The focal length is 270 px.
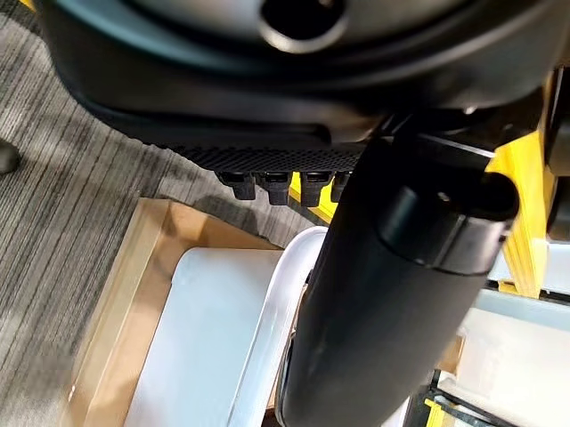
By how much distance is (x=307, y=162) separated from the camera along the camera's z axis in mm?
93

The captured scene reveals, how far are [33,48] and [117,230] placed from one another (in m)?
0.332

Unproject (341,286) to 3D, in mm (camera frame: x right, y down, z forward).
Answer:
(10, 14, 60)

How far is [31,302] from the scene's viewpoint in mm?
468

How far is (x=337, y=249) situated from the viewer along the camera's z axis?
0.060m

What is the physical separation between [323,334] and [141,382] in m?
0.482

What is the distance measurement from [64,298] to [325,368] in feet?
2.057

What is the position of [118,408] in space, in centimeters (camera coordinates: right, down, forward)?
(-27.8, 28.5, 41.3)

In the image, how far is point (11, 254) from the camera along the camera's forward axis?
17.46 inches

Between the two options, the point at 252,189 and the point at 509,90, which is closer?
the point at 509,90

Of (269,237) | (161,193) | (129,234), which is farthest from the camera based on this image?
(269,237)

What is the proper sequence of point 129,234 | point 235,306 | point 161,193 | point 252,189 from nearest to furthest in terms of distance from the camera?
point 252,189, point 235,306, point 129,234, point 161,193

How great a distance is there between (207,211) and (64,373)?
42.1 centimetres

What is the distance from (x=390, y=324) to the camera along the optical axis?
0.059 metres

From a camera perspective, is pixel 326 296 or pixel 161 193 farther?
pixel 161 193

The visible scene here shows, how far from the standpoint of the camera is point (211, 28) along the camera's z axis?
3.9 centimetres

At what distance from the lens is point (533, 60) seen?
3.8 centimetres

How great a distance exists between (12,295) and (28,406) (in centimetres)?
21.4

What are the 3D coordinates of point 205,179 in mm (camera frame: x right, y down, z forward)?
(-229, -110, 662)

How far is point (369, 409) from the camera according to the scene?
75 mm

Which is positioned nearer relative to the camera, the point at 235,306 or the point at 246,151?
the point at 246,151

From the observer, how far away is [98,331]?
0.459 meters

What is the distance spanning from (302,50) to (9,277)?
25.37 inches
